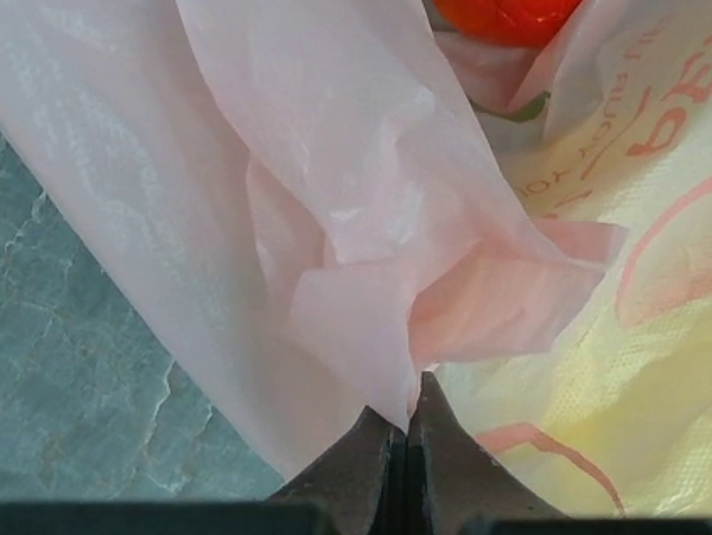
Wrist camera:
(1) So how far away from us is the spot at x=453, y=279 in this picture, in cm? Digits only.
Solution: 14.4
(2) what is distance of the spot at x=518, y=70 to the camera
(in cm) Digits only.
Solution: 24.4
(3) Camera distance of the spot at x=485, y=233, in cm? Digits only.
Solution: 14.4
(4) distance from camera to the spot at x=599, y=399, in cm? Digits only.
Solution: 18.2
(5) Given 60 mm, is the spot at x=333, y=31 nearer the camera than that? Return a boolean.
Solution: false
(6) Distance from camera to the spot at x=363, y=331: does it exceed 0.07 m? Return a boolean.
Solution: true
